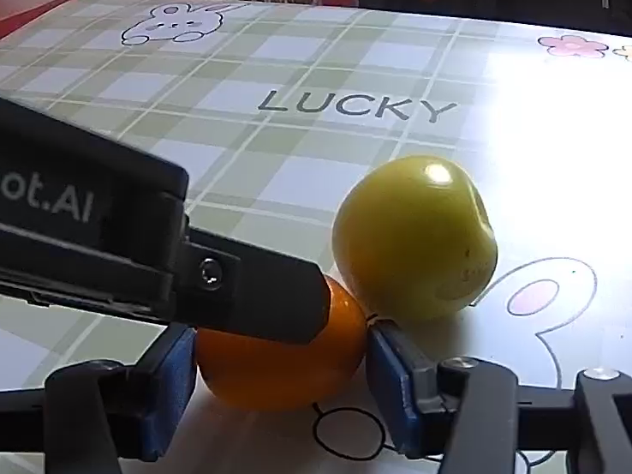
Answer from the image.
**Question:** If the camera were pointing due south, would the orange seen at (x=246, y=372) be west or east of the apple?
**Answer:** east

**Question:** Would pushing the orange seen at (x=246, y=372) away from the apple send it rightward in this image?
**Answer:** no

